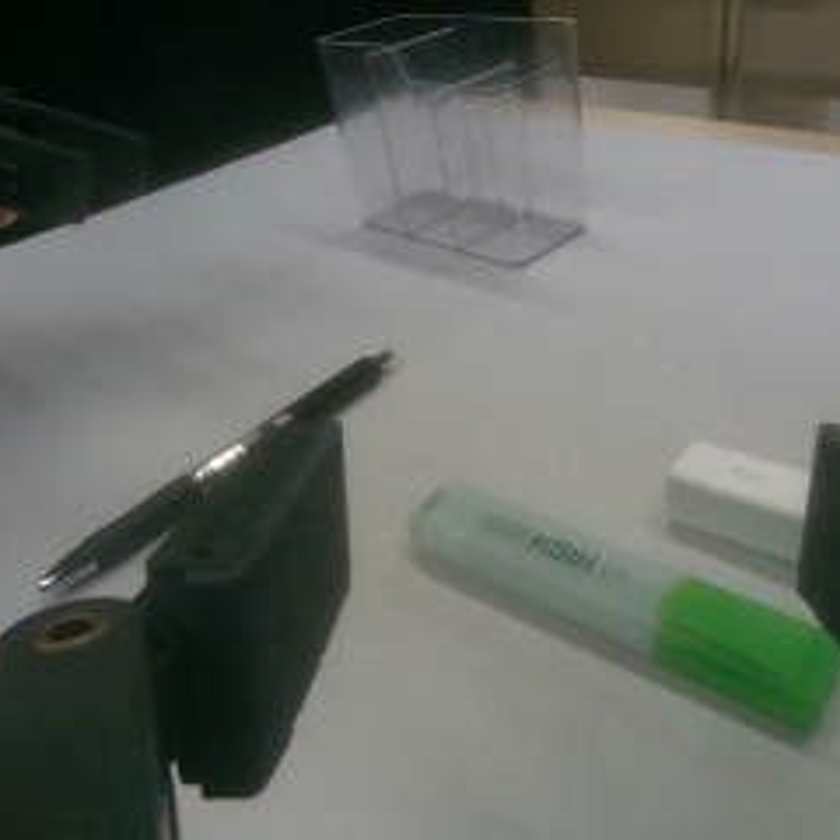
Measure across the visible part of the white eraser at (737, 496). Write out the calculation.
Actual size ≈ 2.5 cm
Opposite edges: (724, 541), (749, 457)
Size in pixels = √((749 - 724)² + (541 - 457)²) = 88 px
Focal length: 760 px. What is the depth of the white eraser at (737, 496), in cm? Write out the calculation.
Depth = focal length · actual size / size in pixels = 760 · 2.5 / 88 = 21.6 cm
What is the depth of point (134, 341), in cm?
36.1
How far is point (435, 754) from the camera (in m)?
0.179
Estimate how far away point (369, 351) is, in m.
0.330
